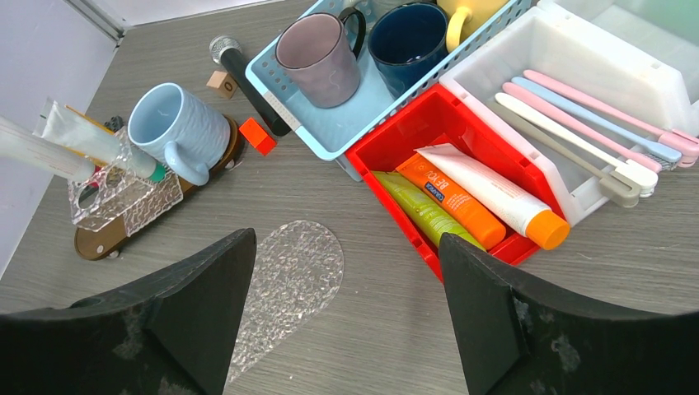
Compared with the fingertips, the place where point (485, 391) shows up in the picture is lower.
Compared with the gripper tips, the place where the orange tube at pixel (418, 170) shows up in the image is higher.
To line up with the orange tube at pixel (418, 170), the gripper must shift right.
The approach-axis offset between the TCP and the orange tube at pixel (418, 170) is 0.19 metres.
